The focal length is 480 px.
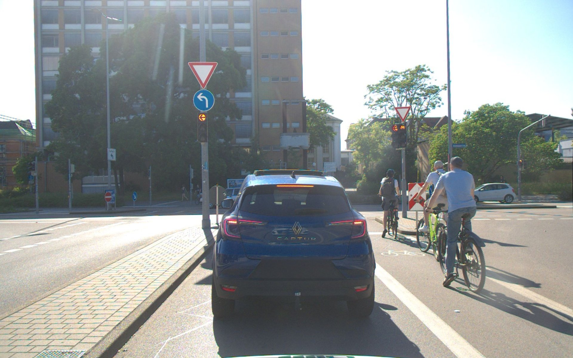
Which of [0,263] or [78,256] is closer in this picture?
[0,263]

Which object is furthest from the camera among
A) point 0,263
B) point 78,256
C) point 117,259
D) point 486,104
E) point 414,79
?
point 414,79

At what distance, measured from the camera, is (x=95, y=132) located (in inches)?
1931

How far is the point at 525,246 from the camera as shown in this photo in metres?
10.9

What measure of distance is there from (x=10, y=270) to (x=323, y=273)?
6.46 metres

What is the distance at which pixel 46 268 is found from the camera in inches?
333

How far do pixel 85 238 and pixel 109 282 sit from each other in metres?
7.41

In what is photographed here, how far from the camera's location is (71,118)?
49857 mm

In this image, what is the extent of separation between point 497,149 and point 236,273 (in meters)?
41.2

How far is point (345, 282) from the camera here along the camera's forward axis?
16.0 ft

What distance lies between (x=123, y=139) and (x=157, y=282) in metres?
44.6

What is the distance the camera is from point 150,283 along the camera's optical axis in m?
6.50

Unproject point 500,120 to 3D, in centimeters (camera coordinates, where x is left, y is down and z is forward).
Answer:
(-2069, -522, 4762)

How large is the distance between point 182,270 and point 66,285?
5.41 feet

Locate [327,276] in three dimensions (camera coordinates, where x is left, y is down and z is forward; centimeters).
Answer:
(-36, 96, 483)

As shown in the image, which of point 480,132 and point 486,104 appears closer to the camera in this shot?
point 480,132

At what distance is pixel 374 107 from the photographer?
70.9 metres

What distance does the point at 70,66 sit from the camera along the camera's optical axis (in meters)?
50.1

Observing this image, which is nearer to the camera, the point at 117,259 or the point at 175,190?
the point at 117,259

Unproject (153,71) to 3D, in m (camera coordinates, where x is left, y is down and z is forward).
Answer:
(14.44, -10.46, 50.42)

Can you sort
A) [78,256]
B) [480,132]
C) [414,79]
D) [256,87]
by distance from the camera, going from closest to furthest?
1. [78,256]
2. [480,132]
3. [414,79]
4. [256,87]

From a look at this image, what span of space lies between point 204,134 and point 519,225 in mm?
41825

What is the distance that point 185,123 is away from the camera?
51.5 meters
